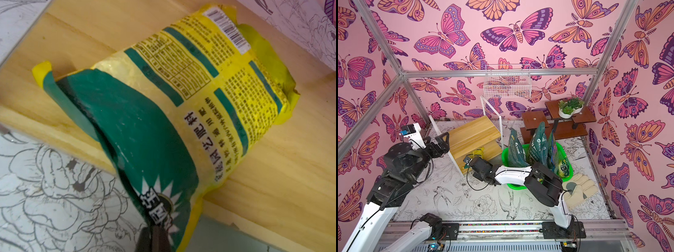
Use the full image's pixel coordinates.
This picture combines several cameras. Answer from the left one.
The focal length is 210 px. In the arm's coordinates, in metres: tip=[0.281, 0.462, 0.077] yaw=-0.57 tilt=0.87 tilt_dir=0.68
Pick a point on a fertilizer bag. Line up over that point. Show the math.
Fertilizer bag: at (199, 96)
Where the gripper would land: (124, 226)
Error right in the image: about 0.025 m
Error up in the image: about 0.071 m
Image right, in the arm's axes = (cos(yaw), sin(yaw)) = (cos(-0.57), sin(-0.57)) = (0.842, -0.540)
Image up, in the arm's axes = (-sin(yaw), cos(yaw)) = (0.540, 0.842)
Move = error right * image right + error up * image up = 0.025 * (0.842, -0.540) + 0.071 * (0.540, 0.842) = (0.059, 0.046) m
New position = tip + move = (0.281, 0.462) + (0.059, 0.046) = (0.340, 0.508) m
Distance to move = sqrt(0.059^2 + 0.046^2) = 0.075 m
Lined up to begin with (within 0.02 m)? 0.075 >= 0.02, so no
